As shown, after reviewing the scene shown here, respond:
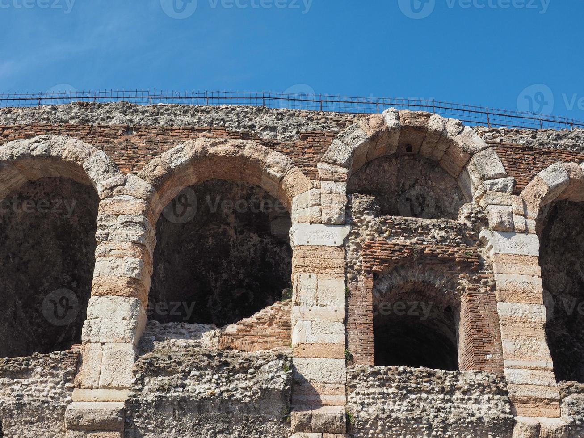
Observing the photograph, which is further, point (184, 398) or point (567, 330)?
point (567, 330)

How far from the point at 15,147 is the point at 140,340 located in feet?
13.8

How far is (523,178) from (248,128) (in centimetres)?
487

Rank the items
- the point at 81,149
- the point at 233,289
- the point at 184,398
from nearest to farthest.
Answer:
the point at 184,398, the point at 81,149, the point at 233,289

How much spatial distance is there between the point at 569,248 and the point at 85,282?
923 cm

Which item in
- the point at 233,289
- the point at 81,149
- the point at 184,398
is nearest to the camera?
the point at 184,398

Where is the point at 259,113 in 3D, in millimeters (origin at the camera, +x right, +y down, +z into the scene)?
(-578, -1873, 15188)

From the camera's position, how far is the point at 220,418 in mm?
12242

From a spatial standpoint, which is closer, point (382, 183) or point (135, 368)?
point (135, 368)

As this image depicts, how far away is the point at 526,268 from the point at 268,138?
4836mm

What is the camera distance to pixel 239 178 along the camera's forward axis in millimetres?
15234

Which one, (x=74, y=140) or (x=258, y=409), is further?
(x=74, y=140)

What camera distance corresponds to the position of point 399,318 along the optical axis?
1530 cm

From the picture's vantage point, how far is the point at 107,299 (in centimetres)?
1318

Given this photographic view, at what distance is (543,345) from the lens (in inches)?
521

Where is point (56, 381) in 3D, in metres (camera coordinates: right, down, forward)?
(-3.45, 2.39, 12.55)

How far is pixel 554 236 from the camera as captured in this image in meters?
16.2

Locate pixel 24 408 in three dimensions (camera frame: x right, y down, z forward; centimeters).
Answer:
(-387, 274, 1240)

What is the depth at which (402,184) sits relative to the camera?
51.9 feet

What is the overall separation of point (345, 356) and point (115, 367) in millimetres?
3411

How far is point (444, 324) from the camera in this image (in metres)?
15.0

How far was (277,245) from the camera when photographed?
17172mm

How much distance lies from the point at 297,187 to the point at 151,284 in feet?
11.2
